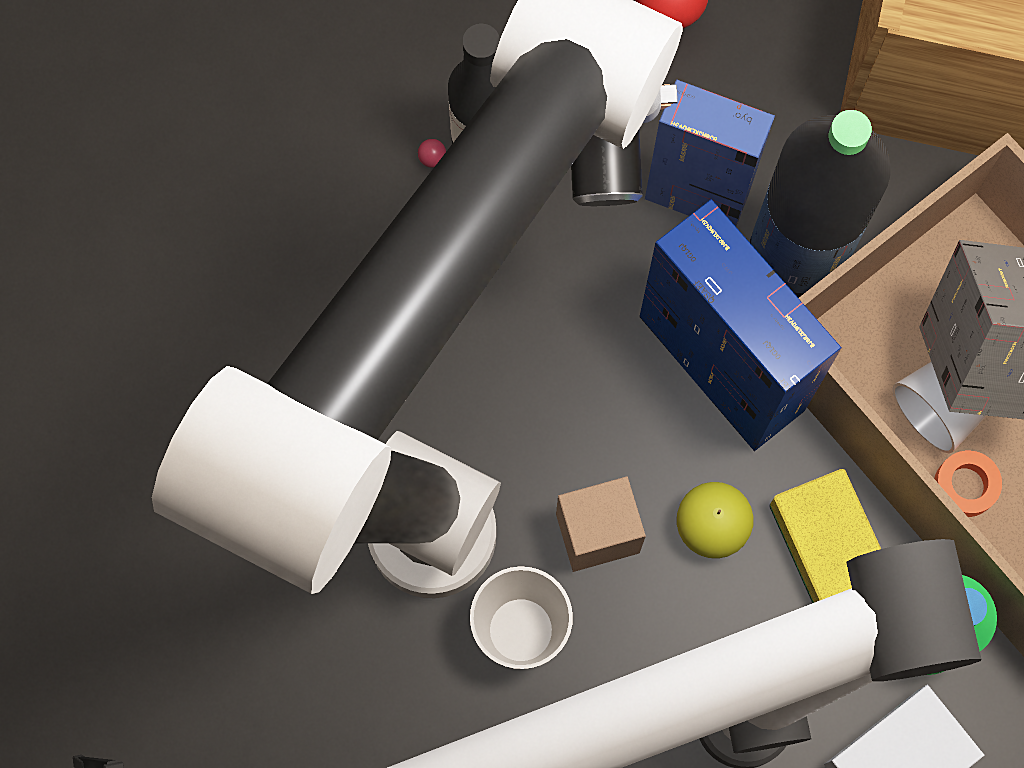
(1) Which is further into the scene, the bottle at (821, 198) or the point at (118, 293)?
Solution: the point at (118, 293)
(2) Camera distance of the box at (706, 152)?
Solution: about 1.64 meters
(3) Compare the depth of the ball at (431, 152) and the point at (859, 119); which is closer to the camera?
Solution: the point at (859, 119)
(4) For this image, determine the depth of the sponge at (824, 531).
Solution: about 1.68 meters
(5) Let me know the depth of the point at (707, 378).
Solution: about 1.71 meters
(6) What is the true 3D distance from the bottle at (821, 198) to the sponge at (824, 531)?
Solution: about 0.31 meters
